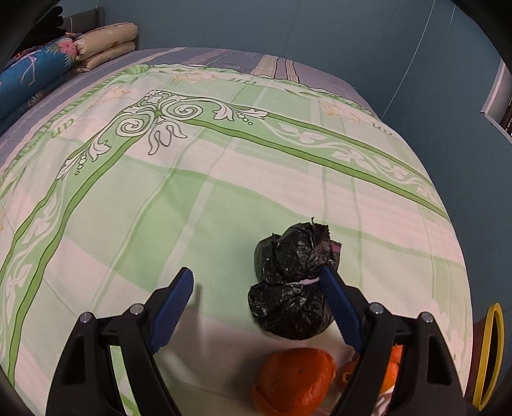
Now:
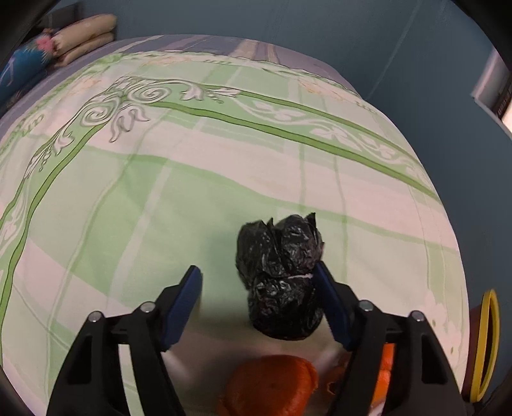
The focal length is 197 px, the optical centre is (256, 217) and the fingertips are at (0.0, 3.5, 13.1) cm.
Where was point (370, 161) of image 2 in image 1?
[384, 182]
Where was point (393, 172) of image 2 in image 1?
[404, 191]
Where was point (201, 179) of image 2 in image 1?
[238, 195]
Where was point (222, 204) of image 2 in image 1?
[257, 216]
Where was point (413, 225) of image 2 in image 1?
[421, 241]
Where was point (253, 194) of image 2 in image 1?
[283, 210]
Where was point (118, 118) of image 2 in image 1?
[155, 132]
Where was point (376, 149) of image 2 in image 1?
[390, 170]
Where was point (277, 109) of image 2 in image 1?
[302, 132]
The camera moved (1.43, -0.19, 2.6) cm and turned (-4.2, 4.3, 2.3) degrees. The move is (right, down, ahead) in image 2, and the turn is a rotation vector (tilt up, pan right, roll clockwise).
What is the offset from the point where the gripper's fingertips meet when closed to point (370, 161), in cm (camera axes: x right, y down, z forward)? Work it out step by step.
In image 1: (384, 182)
Lens distortion: too large to triangulate
Depth by eye ~ 22.8 cm
Right of the camera ~ 15.5 cm
Down from the camera ~ -7.7 cm
Offset = (right, down, depth) - fingertips = (15.5, -7.7, 22.8) - (0.0, 3.5, 13.1) = (15.5, -11.2, 9.7) cm
Is that point where the fingertips would close? no
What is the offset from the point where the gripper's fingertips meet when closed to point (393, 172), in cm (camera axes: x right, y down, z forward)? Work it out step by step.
In image 1: (404, 191)
Lens distortion: too large to triangulate
Depth by eye ~ 22.8 cm
Right of the camera ~ 19.7 cm
Down from the camera ~ -6.6 cm
Offset = (right, down, depth) - fingertips = (19.7, -6.6, 22.8) - (0.0, 3.5, 13.1) = (19.7, -10.1, 9.7) cm
Is that point where the fingertips would close? no
